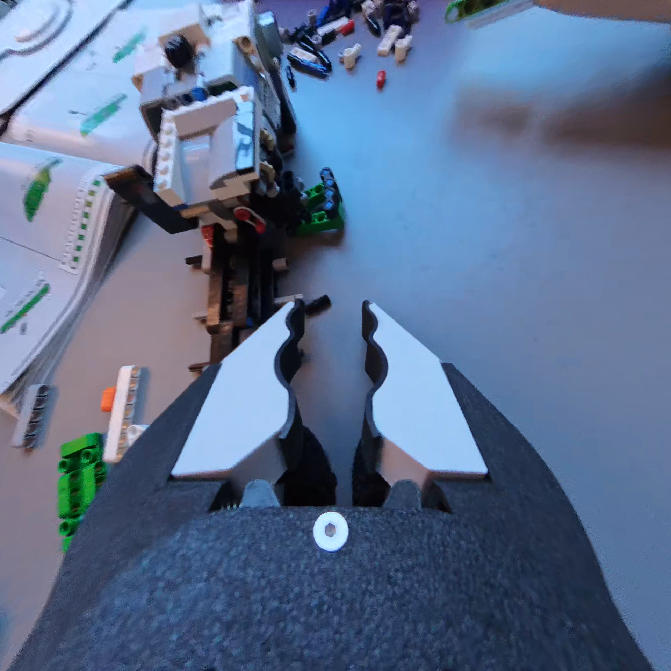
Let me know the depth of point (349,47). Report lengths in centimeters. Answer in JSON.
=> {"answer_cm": 21.6}
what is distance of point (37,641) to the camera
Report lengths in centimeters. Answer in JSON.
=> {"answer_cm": 4.1}
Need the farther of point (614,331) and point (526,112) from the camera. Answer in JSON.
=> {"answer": "point (526,112)"}
